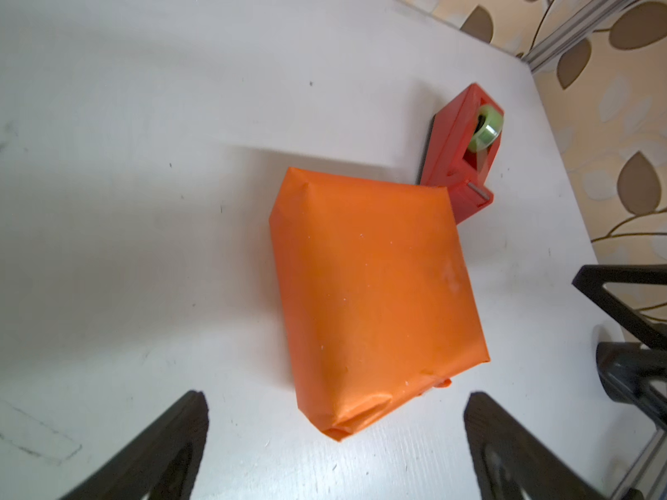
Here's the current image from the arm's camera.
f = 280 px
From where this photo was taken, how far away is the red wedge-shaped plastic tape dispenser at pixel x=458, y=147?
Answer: Approx. 30.4 centimetres.
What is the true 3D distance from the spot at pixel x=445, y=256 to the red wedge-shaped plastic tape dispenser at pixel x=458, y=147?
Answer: Approx. 15.2 centimetres.
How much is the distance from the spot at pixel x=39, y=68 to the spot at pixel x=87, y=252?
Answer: Approx. 12.5 centimetres.
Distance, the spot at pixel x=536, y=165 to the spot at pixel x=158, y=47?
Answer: Approx. 58.4 centimetres.
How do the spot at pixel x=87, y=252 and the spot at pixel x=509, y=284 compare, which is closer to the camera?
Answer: The spot at pixel x=87, y=252.
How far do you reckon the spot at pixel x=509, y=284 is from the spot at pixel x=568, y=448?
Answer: Approx. 20.4 centimetres.
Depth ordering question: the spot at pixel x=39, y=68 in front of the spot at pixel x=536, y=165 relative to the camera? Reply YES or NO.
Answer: YES.
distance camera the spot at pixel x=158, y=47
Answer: Approx. 23.3 centimetres.
